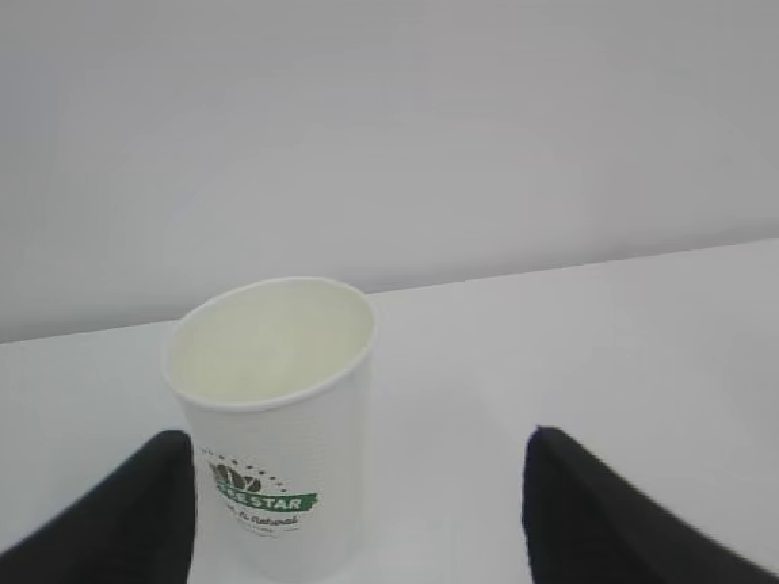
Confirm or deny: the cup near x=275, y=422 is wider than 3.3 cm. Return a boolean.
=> True
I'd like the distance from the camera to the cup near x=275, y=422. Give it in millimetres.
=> About 233 mm
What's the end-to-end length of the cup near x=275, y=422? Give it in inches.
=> About 5.3 in
